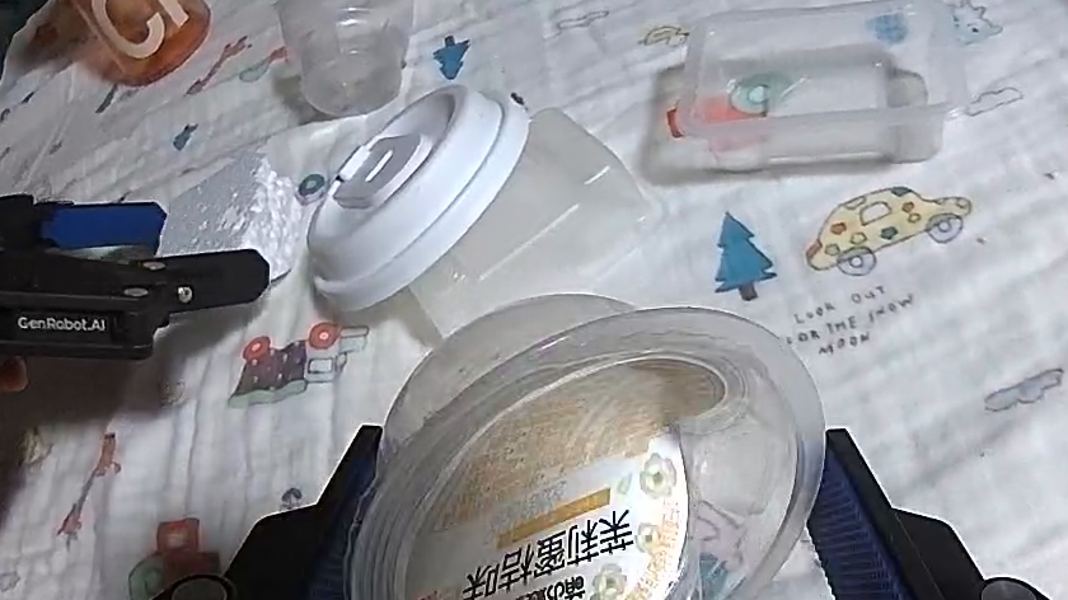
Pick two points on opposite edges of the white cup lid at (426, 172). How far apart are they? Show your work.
True span: about 8.8 cm
Edge pixels: (317, 290), (497, 98)
Apparent span = sqrt((497 - 317)^2 + (290 - 98)^2) = 263 px
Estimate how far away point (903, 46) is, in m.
0.264
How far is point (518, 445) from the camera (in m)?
0.111
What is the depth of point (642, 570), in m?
0.108
